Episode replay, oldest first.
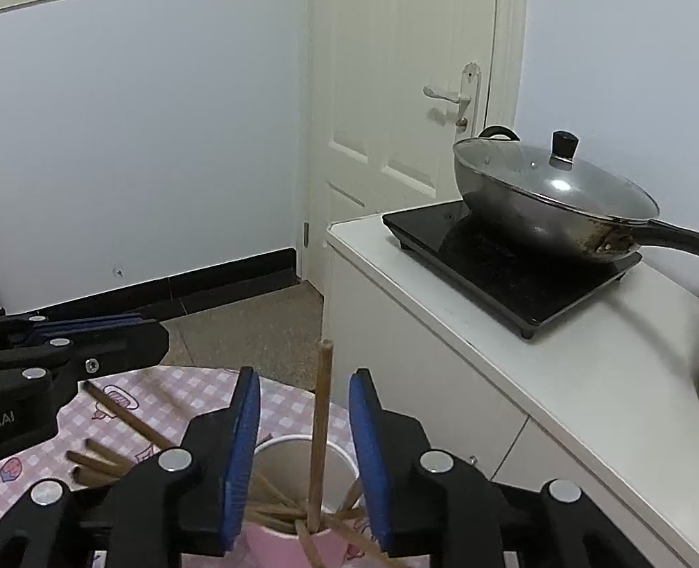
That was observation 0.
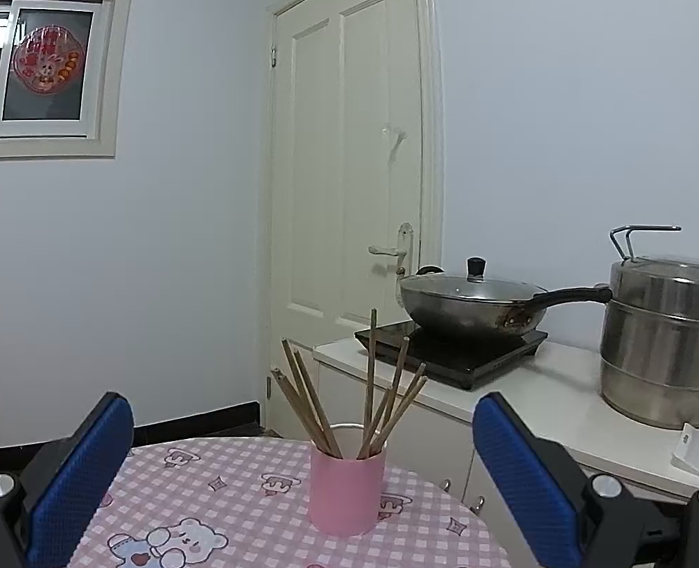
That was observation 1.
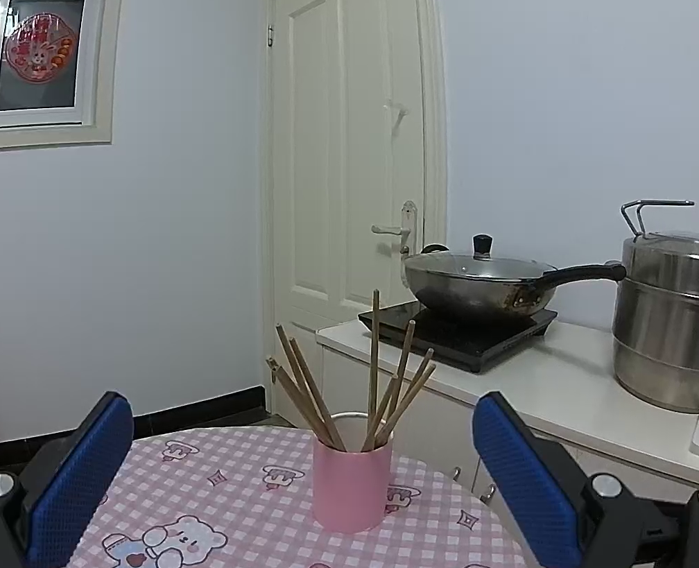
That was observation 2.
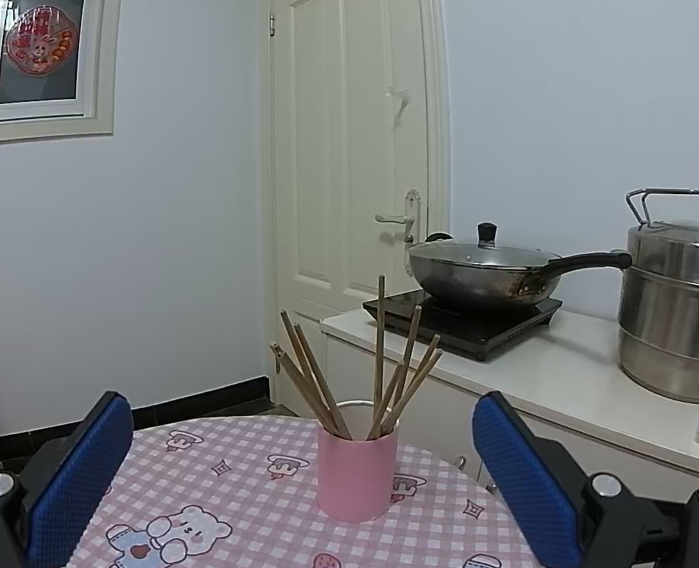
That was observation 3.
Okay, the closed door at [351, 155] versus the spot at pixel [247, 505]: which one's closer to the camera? the spot at pixel [247, 505]
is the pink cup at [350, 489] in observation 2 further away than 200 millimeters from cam yes
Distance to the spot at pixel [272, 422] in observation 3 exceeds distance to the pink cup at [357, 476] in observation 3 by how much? 210 millimeters
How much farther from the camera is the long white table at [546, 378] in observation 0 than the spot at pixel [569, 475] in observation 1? 326 millimeters
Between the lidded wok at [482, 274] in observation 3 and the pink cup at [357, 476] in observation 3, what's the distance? 430 millimeters
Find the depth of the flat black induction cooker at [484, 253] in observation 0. 538 millimeters
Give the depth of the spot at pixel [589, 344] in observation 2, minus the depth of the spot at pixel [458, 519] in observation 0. 716 millimeters
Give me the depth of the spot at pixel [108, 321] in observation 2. 1527 millimeters
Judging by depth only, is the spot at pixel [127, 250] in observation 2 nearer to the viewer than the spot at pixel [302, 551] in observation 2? no
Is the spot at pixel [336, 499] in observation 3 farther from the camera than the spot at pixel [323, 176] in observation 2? no
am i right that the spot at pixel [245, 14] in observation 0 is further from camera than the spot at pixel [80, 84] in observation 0 yes
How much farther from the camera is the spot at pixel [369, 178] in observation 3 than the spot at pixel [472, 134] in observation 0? 433 millimeters
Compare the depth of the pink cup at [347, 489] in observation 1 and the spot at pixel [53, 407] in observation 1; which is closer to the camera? the pink cup at [347, 489] in observation 1
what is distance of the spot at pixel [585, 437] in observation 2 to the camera 460 millimeters
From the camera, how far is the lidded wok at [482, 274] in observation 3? 700 millimeters
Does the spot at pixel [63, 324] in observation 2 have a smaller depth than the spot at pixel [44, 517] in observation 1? no
